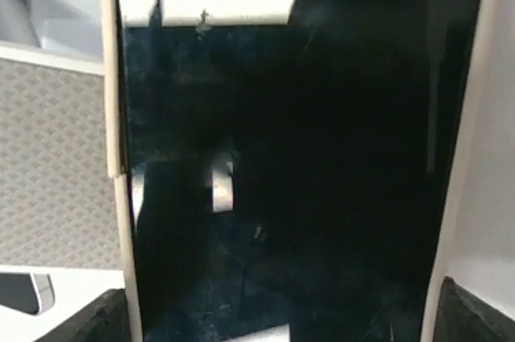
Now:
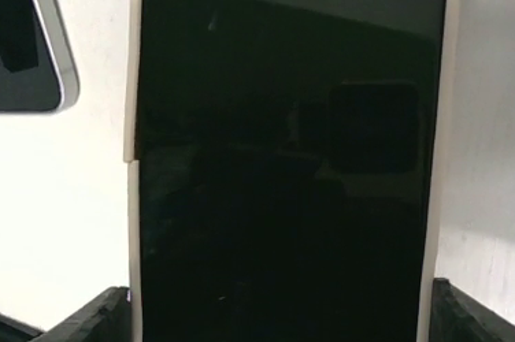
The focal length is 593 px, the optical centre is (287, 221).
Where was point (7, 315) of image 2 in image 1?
out of view
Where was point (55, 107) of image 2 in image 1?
[36, 312]
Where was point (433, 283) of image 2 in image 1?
on the gripper
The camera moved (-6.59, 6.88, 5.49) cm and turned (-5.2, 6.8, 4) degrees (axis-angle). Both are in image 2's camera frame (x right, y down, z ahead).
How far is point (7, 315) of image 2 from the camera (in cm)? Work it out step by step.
In image 1: out of view, so can't triangulate
Depth ≈ 30.4 cm
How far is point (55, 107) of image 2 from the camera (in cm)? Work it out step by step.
In image 1: (36, 312)
Lens distortion: small
Corrected for the turn = (36, 312) rotated by (5.2, -6.8, -4) degrees = (-43, 282)
Parallax in y = 282 − 107 = 175 px
Pixels from centre = 282 − 221 = 61 px
Depth = (focal length × move down − pixels from centre × move ahead) ÷ parallax = (593 × 6.88 − 61 × 5.49) ÷ 175 = (4079.84 − 334.89) ÷ 175 = 3744.95 ÷ 175 = 21.4 cm
